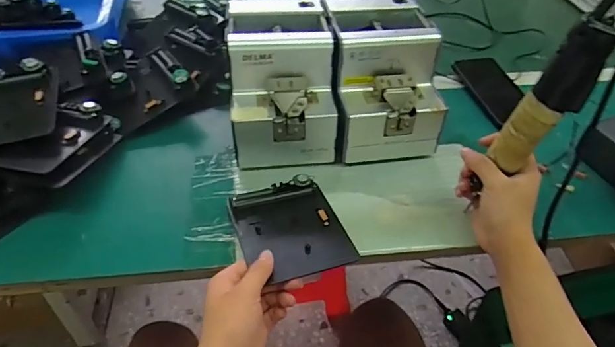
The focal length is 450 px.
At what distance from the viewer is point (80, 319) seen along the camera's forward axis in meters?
1.078

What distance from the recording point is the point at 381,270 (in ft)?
4.459

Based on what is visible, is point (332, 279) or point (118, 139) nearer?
point (118, 139)

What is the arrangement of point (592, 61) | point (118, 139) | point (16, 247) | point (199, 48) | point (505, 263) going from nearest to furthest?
point (592, 61)
point (505, 263)
point (16, 247)
point (118, 139)
point (199, 48)

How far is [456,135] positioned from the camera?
606 millimetres

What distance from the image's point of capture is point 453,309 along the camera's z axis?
1.241 m

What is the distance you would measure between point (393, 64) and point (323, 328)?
86.2 cm

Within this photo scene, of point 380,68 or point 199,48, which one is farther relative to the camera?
point 199,48

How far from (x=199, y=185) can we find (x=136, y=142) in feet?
0.448

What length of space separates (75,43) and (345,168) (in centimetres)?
42.9

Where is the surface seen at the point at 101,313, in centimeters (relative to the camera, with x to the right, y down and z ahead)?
(-57.1, 38.7, 126.5)

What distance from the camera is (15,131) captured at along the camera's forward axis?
51.6cm

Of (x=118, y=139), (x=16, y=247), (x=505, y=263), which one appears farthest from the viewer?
(x=118, y=139)

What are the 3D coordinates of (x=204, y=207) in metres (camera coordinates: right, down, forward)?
(-0.119, 0.039, 0.524)

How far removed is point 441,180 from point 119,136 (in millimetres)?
423

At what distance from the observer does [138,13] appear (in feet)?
3.209

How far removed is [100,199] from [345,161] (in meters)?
0.297

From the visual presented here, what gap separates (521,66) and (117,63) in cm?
68.2

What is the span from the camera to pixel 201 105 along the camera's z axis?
0.677m

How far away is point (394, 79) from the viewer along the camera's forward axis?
538 mm

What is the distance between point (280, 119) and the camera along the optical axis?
1.715 ft

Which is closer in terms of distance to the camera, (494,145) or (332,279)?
(494,145)

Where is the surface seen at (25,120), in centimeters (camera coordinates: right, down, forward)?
(-32.5, -6.1, 52.6)
